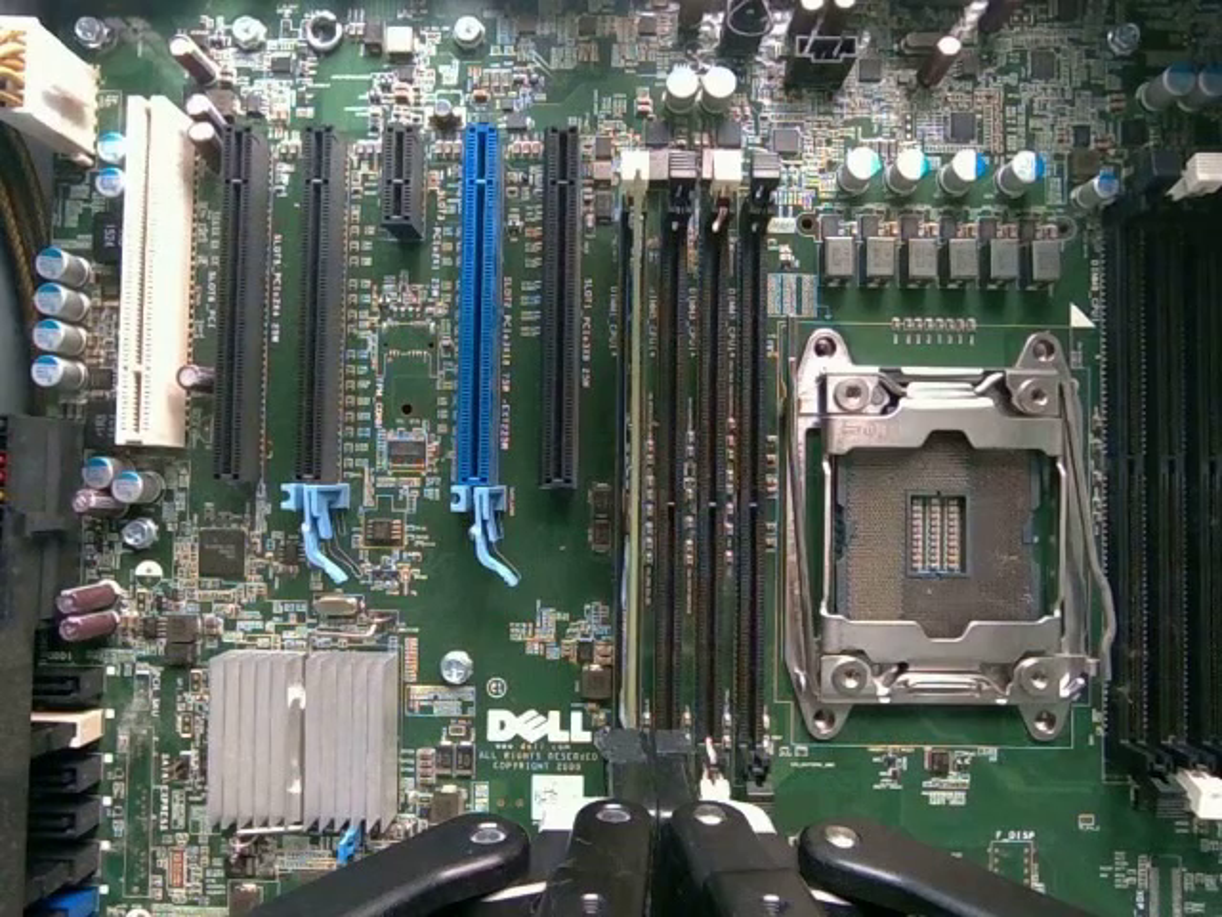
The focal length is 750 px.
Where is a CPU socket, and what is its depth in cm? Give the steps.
Position in the image: (949, 522)
Endpoints: (941, 703), (944, 368)
Apparent size = √((944 - 941)² + (703 - 368)²) = 335 px
True size ≈ 8.4 cm
Distance = focal length × true size / apparent size = 750 × 8.4 / 335 = 18.8 cm
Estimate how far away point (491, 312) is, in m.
0.188
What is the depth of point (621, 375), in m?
0.193
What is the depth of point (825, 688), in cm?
18.6
